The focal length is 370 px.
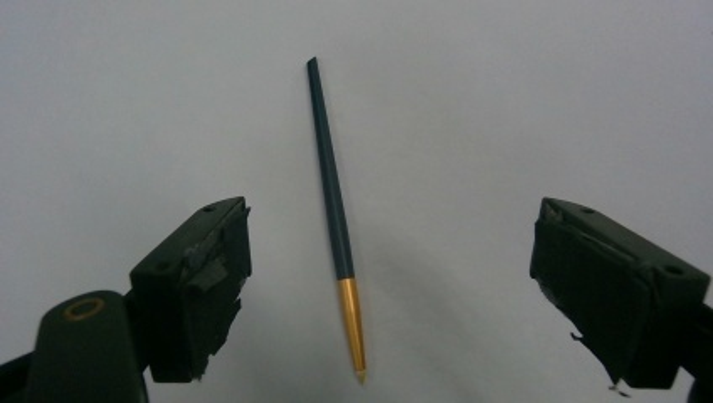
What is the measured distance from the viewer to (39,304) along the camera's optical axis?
0.495 ft

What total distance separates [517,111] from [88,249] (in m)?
0.208

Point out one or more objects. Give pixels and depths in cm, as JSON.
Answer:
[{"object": "dark pen", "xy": [335, 210], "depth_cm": 16.2}]

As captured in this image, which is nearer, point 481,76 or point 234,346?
point 234,346

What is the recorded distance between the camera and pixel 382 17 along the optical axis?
193 millimetres

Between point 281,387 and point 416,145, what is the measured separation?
120 mm

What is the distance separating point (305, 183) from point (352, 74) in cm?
6.2

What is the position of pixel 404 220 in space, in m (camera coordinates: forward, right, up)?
(0.165, 0.022, -0.009)

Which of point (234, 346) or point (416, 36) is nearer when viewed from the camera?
point (234, 346)

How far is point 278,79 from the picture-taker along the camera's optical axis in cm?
18.1

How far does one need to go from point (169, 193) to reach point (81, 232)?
40mm

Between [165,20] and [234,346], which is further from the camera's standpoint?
[165,20]

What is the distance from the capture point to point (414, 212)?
6.53 inches

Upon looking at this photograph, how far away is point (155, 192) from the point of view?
16.5 centimetres

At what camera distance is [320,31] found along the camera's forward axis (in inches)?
7.47

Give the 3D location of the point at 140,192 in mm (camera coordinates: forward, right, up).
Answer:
(164, -97, 4)

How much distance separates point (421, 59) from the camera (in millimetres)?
187

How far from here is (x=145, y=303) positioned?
0.216 ft
